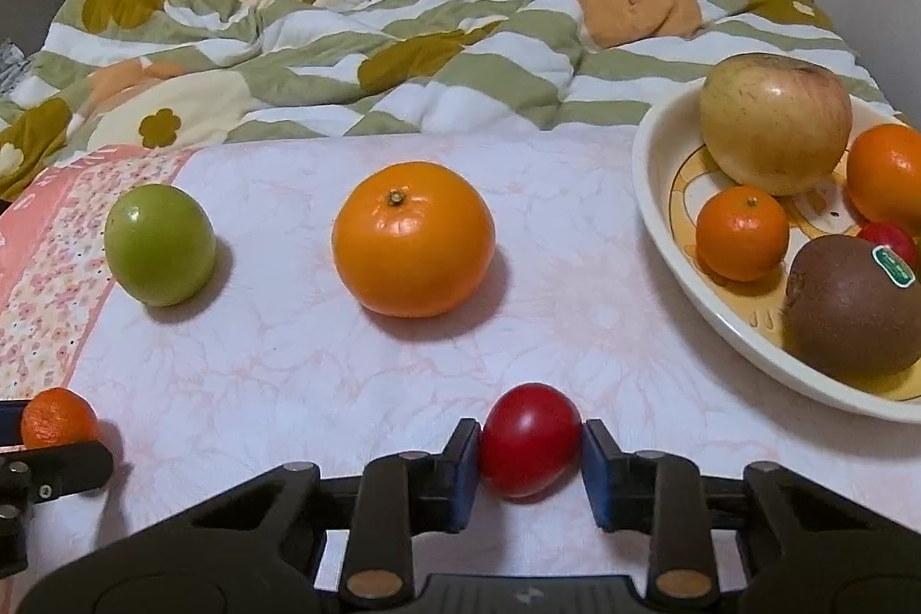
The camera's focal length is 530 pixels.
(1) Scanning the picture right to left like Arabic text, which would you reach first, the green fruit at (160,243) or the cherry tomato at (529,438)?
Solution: The cherry tomato.
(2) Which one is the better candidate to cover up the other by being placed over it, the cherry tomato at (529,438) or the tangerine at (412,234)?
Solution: The tangerine.
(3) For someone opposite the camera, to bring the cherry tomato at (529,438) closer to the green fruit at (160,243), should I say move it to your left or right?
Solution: Right.
